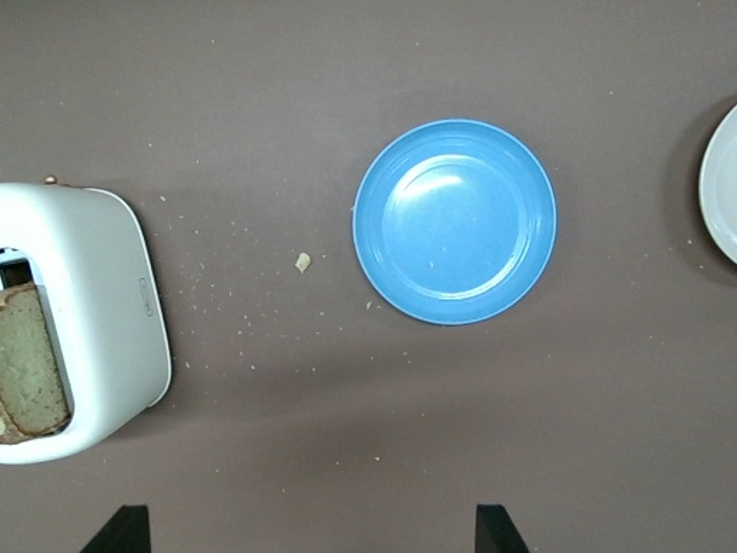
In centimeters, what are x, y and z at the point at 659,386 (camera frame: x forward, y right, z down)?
(58.4, 30.7, 11.7)

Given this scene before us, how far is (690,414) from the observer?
587 millimetres

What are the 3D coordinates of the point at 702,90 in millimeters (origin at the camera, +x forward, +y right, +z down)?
(562, 328, -182)

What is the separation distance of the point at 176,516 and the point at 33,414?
10.66 inches

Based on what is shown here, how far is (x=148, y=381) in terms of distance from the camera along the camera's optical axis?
51.3 cm

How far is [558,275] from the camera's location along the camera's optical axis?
1.886 ft

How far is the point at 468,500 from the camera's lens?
59.3 centimetres

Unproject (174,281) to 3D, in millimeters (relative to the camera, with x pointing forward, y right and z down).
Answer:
(571, -203, 5)

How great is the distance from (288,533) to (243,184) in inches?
15.06

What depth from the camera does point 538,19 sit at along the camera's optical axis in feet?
1.822

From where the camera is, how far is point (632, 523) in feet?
1.956

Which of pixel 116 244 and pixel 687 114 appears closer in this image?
pixel 116 244

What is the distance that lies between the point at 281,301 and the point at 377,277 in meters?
0.104

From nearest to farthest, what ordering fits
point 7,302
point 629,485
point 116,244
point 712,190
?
point 7,302, point 116,244, point 712,190, point 629,485

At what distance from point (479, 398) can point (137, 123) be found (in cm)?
45.3

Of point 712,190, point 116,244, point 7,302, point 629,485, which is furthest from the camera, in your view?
point 629,485

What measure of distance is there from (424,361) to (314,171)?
0.742ft

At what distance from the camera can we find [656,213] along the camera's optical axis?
571 mm

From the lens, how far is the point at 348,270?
1.878 feet

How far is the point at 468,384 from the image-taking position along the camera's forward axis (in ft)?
1.912

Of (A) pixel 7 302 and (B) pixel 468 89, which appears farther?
(B) pixel 468 89

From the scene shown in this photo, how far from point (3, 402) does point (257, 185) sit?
11.93 inches

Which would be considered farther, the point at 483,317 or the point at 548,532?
the point at 548,532
